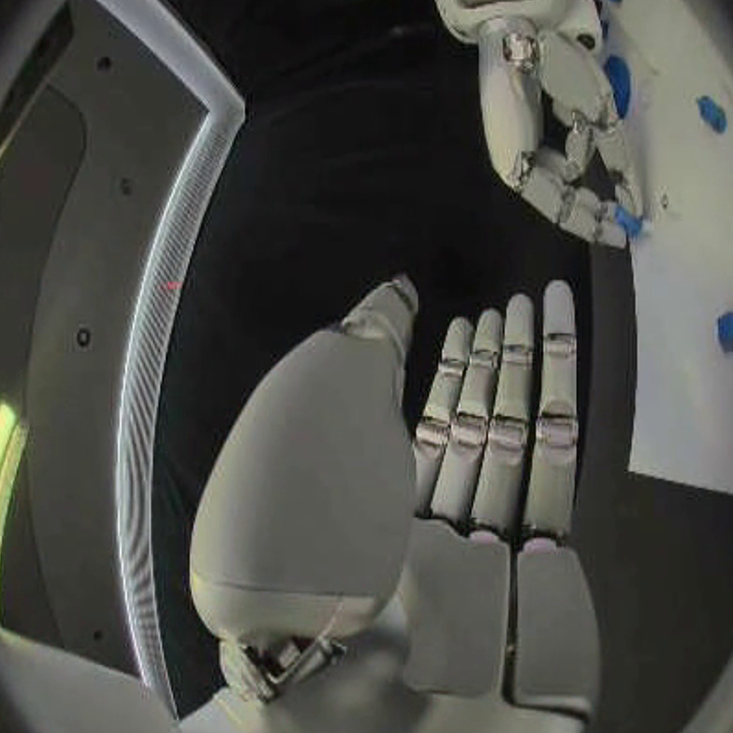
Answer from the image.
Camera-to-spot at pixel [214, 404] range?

~0.812 m

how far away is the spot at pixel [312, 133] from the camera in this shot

~0.882 m

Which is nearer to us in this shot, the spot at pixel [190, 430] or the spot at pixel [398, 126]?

the spot at pixel [398, 126]

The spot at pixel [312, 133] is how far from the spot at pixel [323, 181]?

~0.305 m

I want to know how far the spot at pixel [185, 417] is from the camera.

~0.890 m

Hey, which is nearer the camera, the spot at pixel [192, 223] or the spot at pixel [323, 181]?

the spot at pixel [323, 181]

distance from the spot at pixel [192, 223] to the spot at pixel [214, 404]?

~0.889 m

